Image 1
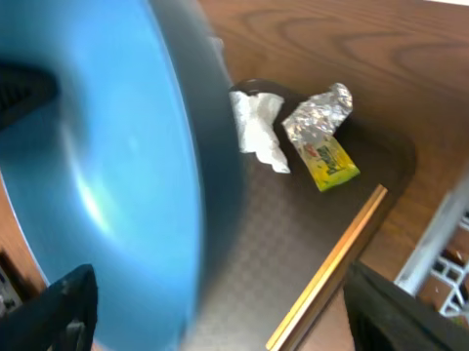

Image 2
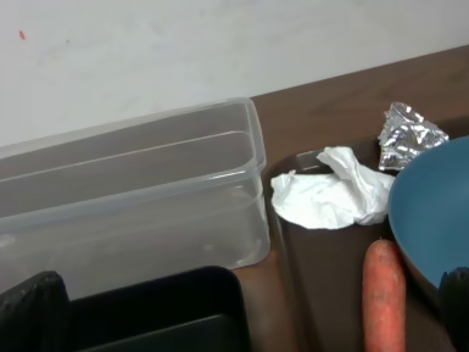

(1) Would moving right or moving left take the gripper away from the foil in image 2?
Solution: left
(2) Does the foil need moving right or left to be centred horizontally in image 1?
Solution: left
